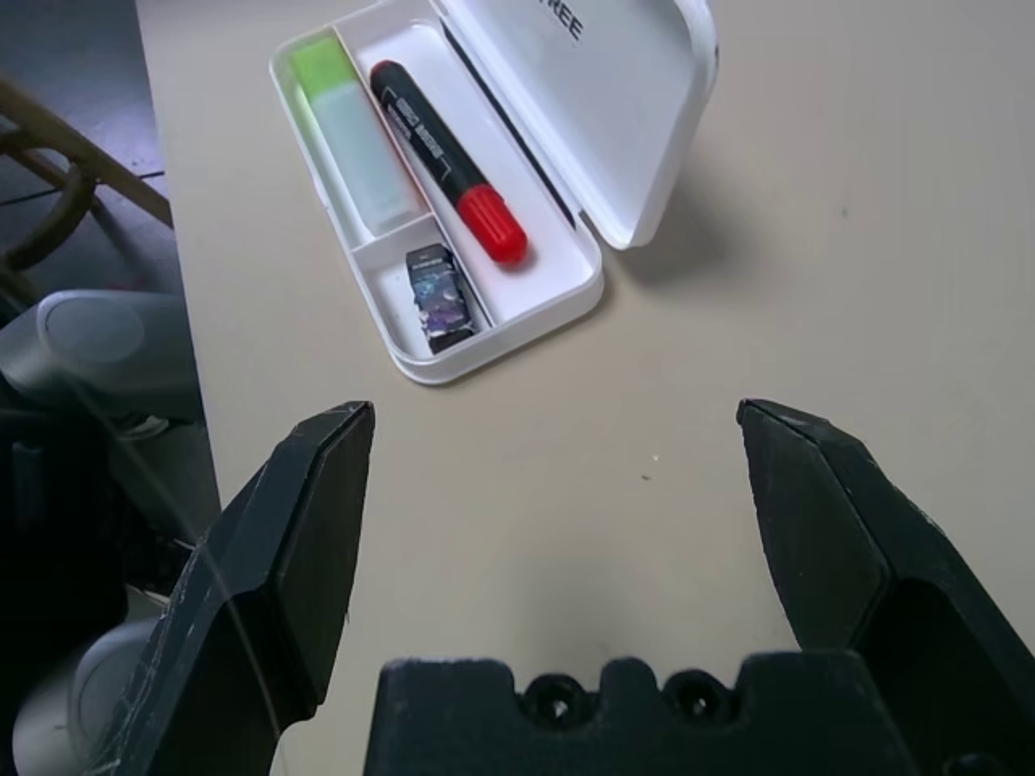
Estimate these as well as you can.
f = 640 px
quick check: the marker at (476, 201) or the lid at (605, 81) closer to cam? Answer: lid
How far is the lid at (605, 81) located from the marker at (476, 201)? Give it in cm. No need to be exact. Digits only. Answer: 7
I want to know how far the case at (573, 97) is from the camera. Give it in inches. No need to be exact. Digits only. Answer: 9
